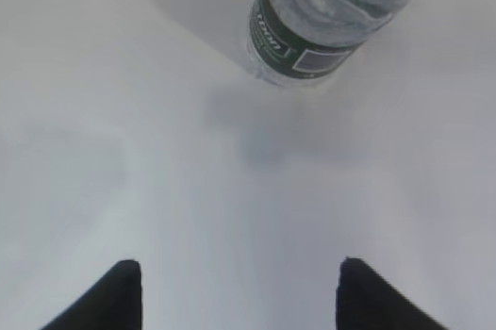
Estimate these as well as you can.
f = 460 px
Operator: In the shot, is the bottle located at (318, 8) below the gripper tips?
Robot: No.
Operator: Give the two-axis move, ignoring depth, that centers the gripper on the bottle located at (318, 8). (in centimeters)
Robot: Right: 2.9 cm; up: 6.7 cm.
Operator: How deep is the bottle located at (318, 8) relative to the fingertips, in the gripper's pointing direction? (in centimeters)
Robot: 8.0 cm.
